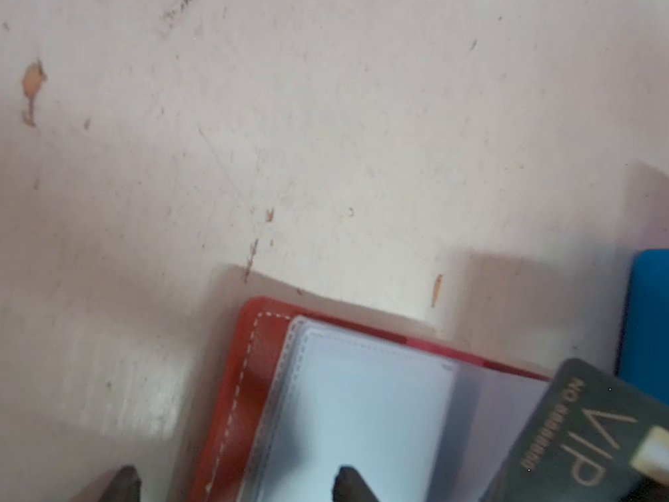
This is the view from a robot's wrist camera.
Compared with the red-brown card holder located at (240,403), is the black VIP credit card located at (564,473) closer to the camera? No
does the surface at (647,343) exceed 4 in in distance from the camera Yes
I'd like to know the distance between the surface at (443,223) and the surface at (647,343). About 13.4 cm
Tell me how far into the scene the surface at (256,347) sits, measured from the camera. About 10.2 cm
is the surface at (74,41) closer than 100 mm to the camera Yes
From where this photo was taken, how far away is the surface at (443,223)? About 14.6 cm
